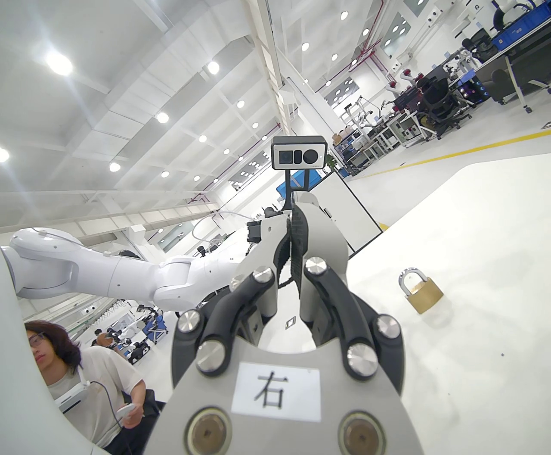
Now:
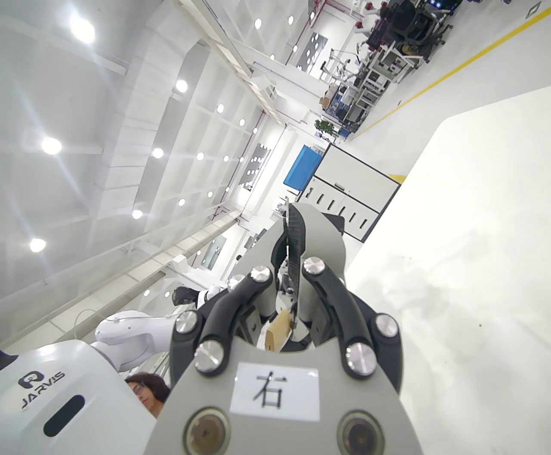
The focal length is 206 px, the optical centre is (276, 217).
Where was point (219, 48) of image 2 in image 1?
[262, 50]
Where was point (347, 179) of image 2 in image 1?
[337, 209]
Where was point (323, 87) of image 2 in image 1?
[340, 125]
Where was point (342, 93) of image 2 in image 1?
[355, 137]
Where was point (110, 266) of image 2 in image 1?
[64, 210]
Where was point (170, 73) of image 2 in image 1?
[207, 51]
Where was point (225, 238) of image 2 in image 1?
[193, 226]
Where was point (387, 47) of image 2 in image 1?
[409, 113]
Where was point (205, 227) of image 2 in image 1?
[178, 208]
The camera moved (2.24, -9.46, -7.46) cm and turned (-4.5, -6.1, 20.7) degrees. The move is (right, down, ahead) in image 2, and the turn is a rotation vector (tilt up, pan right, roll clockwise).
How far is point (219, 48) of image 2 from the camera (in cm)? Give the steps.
Match in image 1: (262, 50)
Lens distortion: too large to triangulate
Estimated depth ≈ 357.8 cm
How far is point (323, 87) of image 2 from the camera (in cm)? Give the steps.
Match in image 1: (340, 125)
Lens distortion: small
Corrected for the turn = (340, 125) rotated by (4.5, 6.1, -20.7) degrees = (325, 79)
Disparity in y = 79 - 87 = -8 px, too small to triangulate
Estimated depth ≈ 509.0 cm
